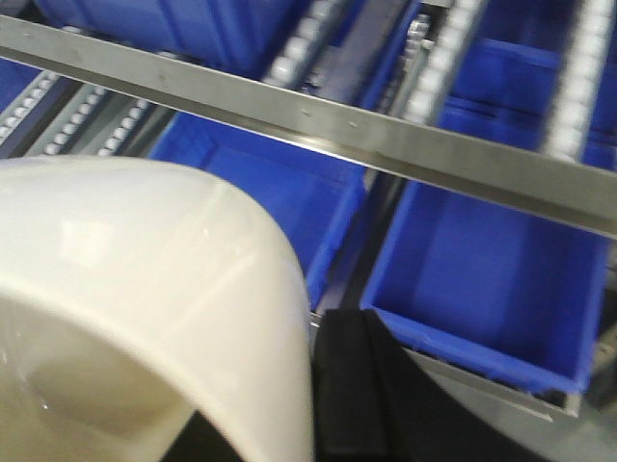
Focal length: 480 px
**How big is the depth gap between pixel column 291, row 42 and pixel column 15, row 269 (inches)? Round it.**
21 in

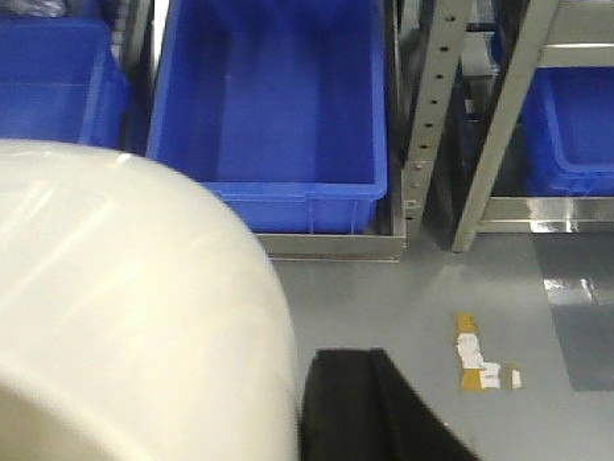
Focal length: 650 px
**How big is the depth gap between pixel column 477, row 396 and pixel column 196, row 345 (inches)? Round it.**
39 in

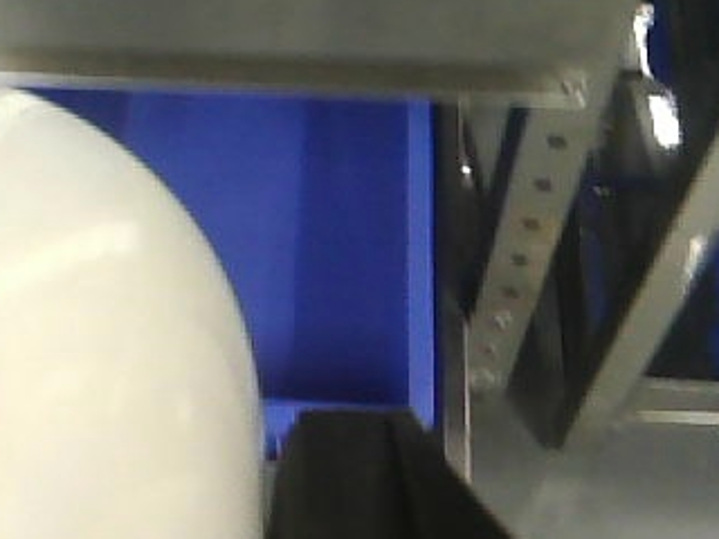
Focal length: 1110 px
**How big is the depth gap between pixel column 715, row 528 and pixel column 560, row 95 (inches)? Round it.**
28 in

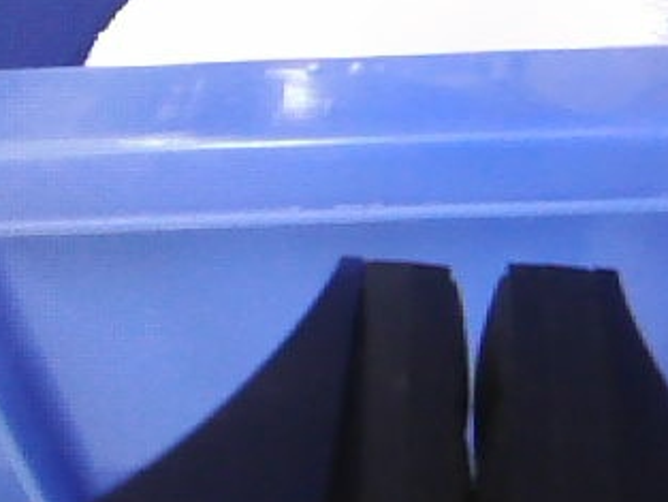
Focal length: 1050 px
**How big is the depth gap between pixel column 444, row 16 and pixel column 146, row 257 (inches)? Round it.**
6 in

